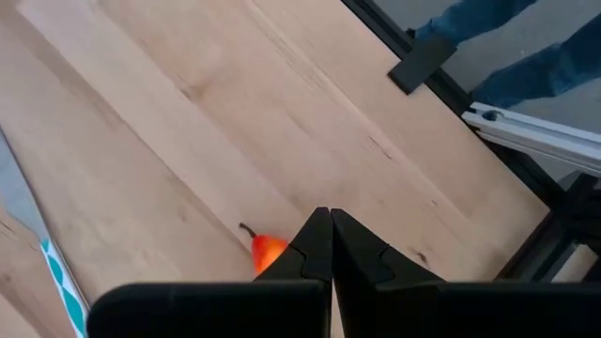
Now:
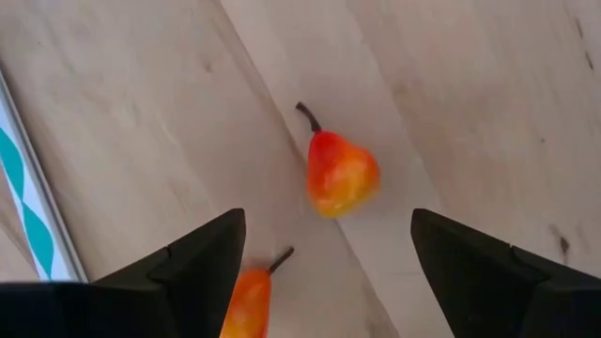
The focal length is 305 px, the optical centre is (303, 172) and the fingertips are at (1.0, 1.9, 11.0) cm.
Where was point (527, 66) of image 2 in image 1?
[356, 166]
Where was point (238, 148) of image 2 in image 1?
[210, 258]
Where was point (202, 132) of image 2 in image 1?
[187, 256]
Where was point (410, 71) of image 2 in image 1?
[296, 187]
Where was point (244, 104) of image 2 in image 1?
[208, 233]
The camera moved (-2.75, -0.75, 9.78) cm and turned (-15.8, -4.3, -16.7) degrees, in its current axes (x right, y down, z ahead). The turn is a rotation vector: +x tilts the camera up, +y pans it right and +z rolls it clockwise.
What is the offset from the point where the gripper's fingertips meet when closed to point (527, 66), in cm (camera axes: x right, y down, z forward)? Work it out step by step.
Same point in image 1: (356, 166)
Lens distortion: small
Corrected for the turn = (356, 166) rotated by (15.8, 4.3, 16.7) degrees = (394, 100)
Shift in x = 394 − 527 = -133 px
Pixels from centre = 394 − 303 = 91 px
Depth = (focal length × move right − pixels from centre × move ahead) ÷ shift = (305 × (-2.75) − 91 × 9.78) ÷ (-133) = (-838.75 − 889.98) ÷ (-133) = -1728.73 ÷ (-133) = 13.0 cm
Right of the camera ≈ 9.7 cm
Down from the camera ≈ -4.6 cm
Offset = (right, down, depth) − fingertips = (9.7, -4.6, 13.0) − (1.0, 1.9, 11.0) = (8.7, -6.5, 2.0) cm
Would the fingertips close on that exact spot? no
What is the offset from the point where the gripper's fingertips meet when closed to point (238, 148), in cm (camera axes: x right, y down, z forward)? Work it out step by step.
Same point in image 1: (210, 258)
Lens distortion: small
Corrected for the turn = (210, 258) rotated by (15.8, 4.3, 16.7) degrees = (229, 147)
Shift in x = 229 − 238 = -9 px, too small to triangulate
Depth ≈ 13.2 cm
Right of the camera = (x − centre x) × depth ÷ focal length = (238 − 303) × 13.2 ÷ 305 = -2.8 cm
Down from the camera = (y − centre y) × depth ÷ focal length = (148 − 172) × 13.2 ÷ 305 = -1.0 cm
Offset = (right, down, depth) − fingertips = (-2.8, -1.0, 13.2) − (1.0, 1.9, 11.0) = (-3.8, -2.9, 2.2) cm
Would the fingertips close on that exact spot? no
